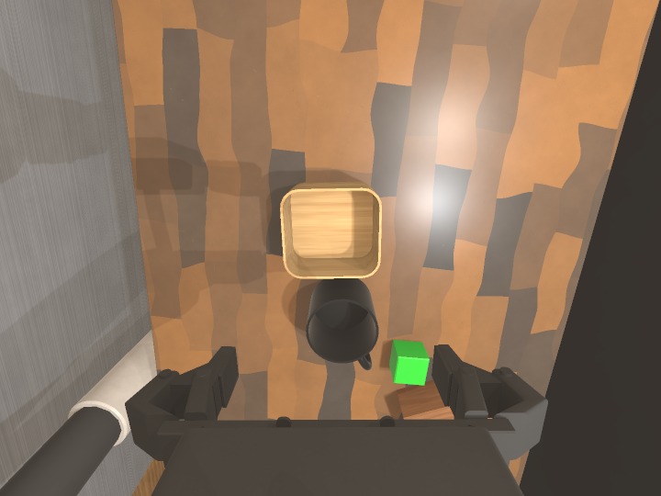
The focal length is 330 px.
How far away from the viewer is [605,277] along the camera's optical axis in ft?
2.128

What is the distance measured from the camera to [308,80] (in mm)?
378

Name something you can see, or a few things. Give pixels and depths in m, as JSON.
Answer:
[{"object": "cube", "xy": [408, 362], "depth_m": 0.436}, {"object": "mug", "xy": [342, 321], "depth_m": 0.463}, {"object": "bin", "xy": [331, 230], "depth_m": 0.426}]

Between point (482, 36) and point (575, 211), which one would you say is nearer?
point (482, 36)

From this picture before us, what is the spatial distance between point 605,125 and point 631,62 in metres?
0.066

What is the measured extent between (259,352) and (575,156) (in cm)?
48.2

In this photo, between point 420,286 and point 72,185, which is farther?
point 72,185

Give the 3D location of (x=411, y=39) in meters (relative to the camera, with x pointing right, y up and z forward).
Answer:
(0.089, 0.229, 0.364)

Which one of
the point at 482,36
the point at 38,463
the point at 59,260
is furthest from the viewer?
the point at 59,260

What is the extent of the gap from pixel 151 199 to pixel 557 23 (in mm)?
510

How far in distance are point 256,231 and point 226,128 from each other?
12.9 centimetres

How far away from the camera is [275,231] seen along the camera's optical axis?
0.431 metres

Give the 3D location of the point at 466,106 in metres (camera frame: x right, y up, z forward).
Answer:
(0.157, 0.164, 0.383)

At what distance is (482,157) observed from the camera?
400mm

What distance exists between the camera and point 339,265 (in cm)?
40.8

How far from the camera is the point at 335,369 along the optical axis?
49.1 cm

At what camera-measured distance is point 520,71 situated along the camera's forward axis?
0.372m

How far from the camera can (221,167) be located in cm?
40.8
